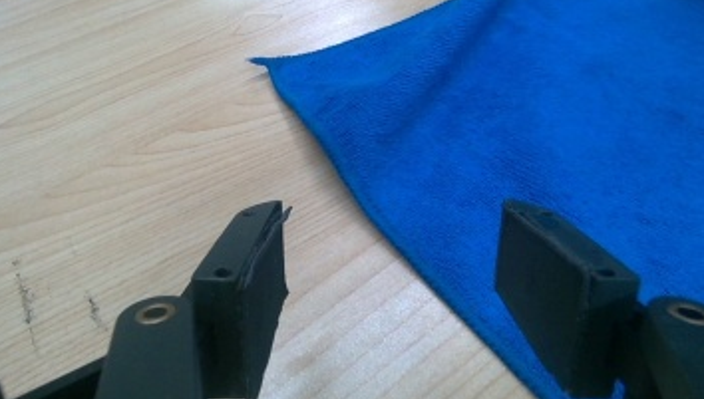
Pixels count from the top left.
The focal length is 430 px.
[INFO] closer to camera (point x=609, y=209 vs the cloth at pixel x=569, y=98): point x=609, y=209
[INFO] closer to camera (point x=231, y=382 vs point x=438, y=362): point x=231, y=382
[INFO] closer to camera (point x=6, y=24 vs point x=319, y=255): point x=319, y=255
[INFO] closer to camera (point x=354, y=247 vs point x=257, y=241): point x=257, y=241
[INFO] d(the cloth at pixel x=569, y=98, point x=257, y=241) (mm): 189
